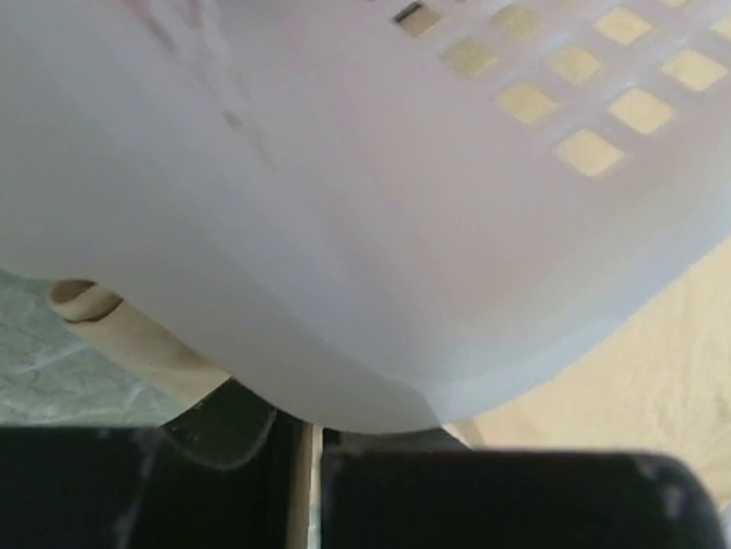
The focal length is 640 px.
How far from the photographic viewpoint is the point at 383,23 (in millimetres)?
118

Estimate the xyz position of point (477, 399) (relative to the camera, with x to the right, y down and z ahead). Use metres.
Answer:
(0.015, 0.016, 0.085)

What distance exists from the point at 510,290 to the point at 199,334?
43 mm

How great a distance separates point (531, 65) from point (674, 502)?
89 mm

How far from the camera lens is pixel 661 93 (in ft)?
0.33

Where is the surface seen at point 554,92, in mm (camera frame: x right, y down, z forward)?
(31, -30, 105)

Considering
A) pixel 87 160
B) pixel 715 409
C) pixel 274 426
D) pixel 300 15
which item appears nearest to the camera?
pixel 87 160

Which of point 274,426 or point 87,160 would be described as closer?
point 87,160

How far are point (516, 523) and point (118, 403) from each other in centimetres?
18.7

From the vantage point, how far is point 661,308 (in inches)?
13.86

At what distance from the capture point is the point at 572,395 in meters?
0.36

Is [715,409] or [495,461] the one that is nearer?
[495,461]

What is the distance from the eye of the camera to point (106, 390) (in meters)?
0.19

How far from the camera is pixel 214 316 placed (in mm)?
70

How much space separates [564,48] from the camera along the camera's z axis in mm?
107

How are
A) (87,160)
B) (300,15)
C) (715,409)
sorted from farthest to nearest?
(715,409), (300,15), (87,160)

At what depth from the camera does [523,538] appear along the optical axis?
0.103ft

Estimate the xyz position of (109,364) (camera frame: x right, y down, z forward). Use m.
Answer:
(-0.075, 0.026, 0.187)

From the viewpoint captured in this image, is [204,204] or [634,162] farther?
[634,162]

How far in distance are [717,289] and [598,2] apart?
31.7cm

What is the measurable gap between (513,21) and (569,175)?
3.3 centimetres

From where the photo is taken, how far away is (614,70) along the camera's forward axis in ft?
0.34

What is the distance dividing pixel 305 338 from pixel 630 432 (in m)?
0.42
